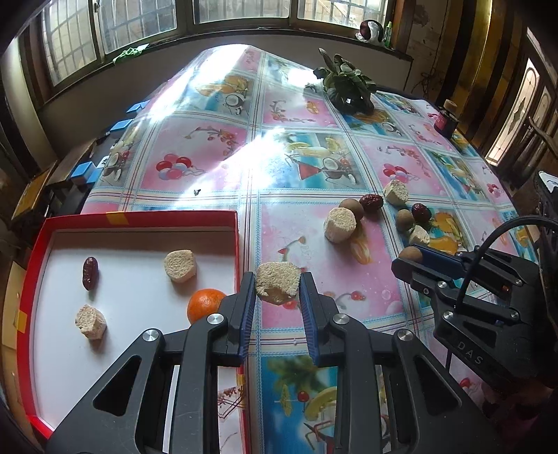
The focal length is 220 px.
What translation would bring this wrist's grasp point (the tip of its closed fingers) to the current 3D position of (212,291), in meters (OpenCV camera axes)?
(-0.044, 0.008, 0.008)

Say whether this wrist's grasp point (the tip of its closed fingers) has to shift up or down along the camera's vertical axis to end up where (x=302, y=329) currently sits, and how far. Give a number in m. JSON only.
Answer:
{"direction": "down", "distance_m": 0.044}

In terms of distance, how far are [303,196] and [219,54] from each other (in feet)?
1.32

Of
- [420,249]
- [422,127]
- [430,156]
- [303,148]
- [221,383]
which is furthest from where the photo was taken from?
[422,127]

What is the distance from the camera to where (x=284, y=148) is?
0.28 metres

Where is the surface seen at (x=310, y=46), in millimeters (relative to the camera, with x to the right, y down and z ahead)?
(187, -996, 854)

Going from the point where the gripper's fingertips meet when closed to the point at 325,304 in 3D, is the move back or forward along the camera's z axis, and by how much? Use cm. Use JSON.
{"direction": "back", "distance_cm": 4.0}

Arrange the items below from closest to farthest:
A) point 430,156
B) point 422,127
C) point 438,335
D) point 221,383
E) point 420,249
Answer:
point 438,335, point 221,383, point 420,249, point 430,156, point 422,127

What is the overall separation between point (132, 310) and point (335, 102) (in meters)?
0.45

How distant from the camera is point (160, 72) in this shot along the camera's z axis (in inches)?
33.71

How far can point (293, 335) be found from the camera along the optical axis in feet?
0.49

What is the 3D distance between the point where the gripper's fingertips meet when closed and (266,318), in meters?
0.05

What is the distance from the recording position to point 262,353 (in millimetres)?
142

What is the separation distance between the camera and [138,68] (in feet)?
2.58

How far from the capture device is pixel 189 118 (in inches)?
10.47

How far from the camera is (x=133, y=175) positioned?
0.720ft

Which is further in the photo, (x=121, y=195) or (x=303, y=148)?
(x=303, y=148)

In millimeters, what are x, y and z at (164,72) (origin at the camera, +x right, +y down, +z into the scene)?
(-639, -885, 862)

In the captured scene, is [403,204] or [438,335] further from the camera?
[403,204]

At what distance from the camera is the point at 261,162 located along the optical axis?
0.854 ft

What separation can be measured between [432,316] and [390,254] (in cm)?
8.0

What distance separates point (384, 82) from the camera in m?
1.03

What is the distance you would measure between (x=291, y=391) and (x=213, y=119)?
335mm

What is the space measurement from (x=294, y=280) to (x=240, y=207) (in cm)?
12.4

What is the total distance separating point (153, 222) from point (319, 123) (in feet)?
0.96

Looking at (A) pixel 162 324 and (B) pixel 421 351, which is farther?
(A) pixel 162 324

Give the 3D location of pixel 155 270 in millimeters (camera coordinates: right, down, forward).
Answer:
(-107, 37, 166)
